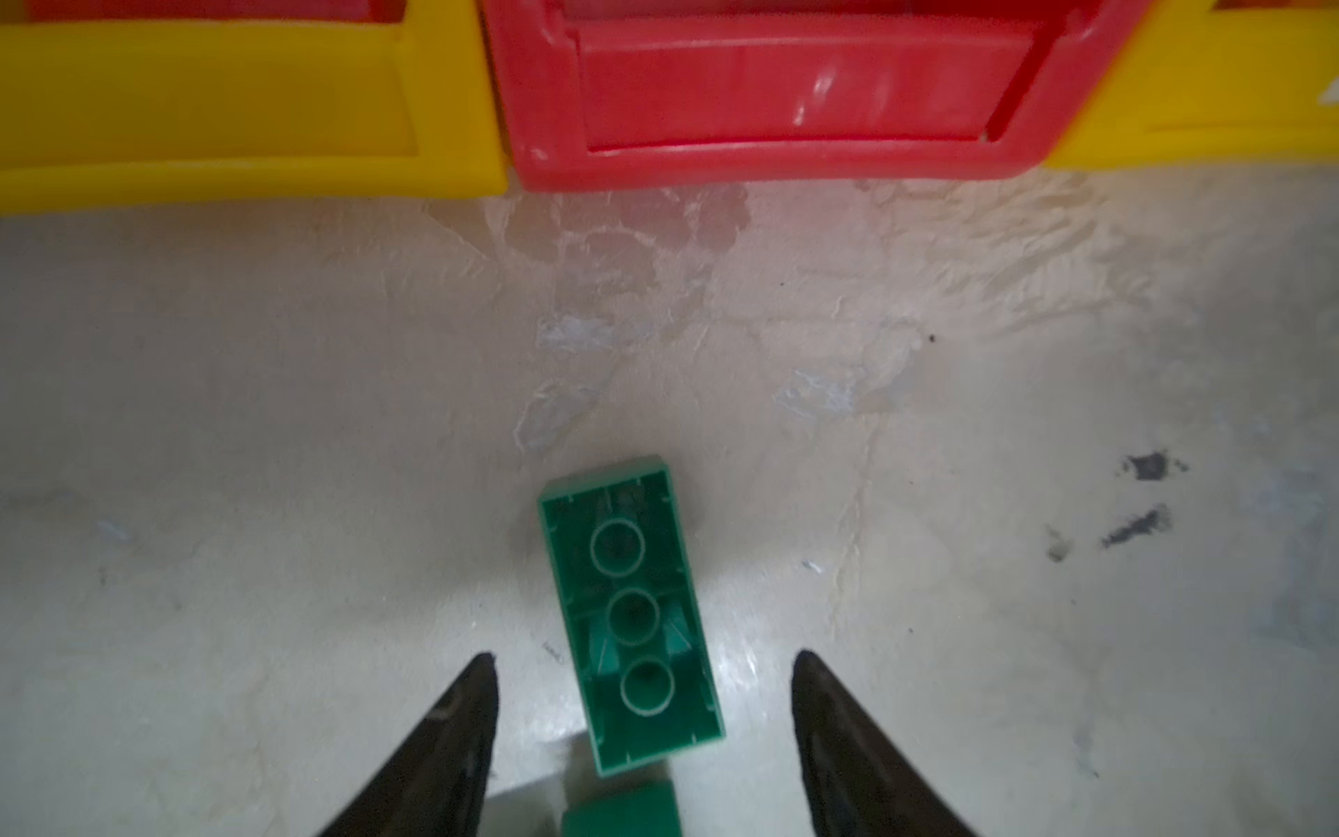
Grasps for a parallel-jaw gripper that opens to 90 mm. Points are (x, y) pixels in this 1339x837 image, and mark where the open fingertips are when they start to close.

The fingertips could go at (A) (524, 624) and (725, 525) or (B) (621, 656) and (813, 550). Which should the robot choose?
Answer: A

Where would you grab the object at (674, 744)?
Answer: [[531, 617], [725, 563]]

